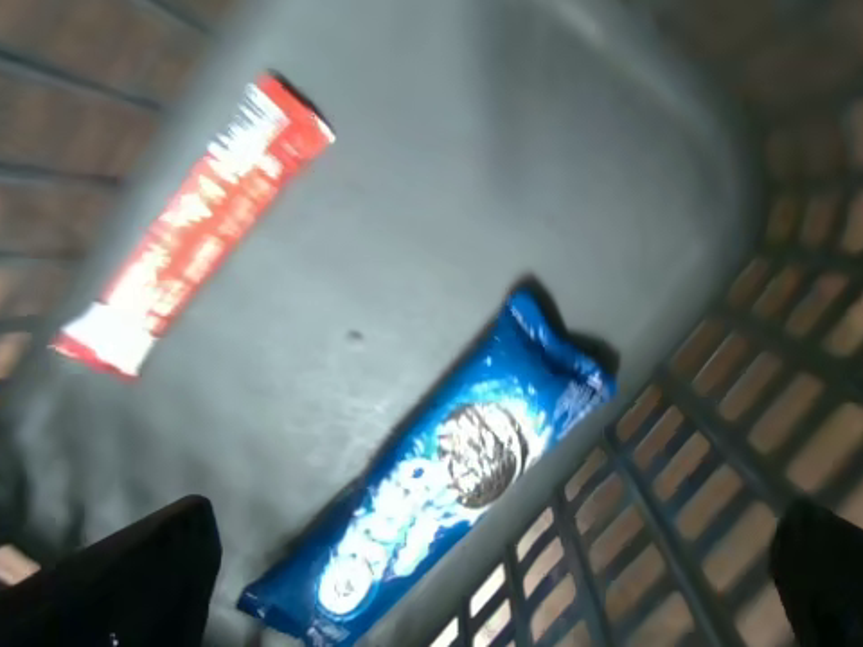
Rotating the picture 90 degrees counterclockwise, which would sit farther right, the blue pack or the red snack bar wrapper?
The blue pack.

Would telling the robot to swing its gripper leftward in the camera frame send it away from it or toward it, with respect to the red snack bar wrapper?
Toward it.

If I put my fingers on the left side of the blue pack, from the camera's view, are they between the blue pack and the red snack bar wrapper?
Yes.

